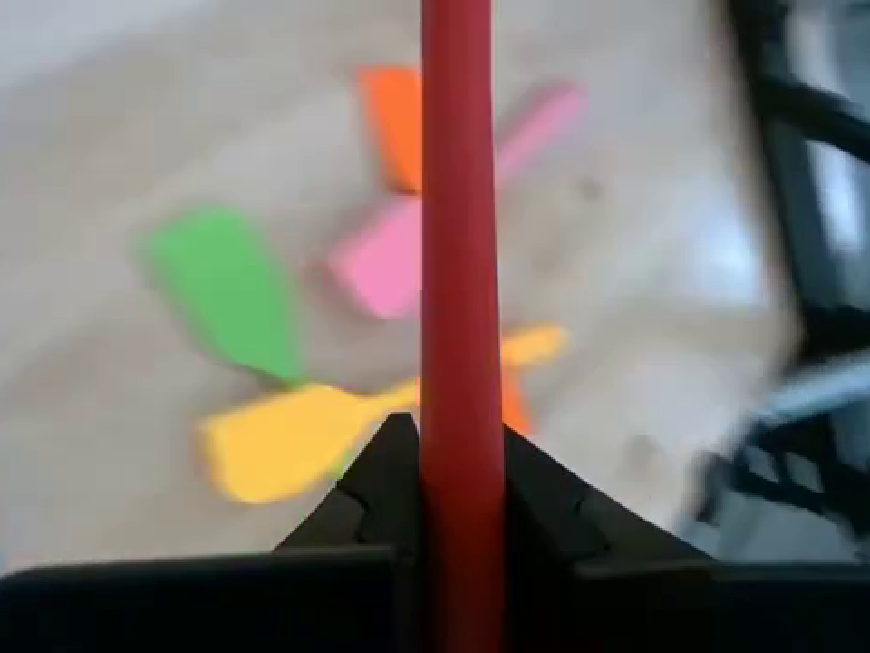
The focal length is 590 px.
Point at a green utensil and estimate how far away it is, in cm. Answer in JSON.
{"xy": [214, 269], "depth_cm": 21.2}
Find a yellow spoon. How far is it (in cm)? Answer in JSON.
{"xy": [280, 441], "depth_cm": 22.0}
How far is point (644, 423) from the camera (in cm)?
39.0
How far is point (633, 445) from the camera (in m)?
0.384
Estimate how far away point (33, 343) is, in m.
0.178
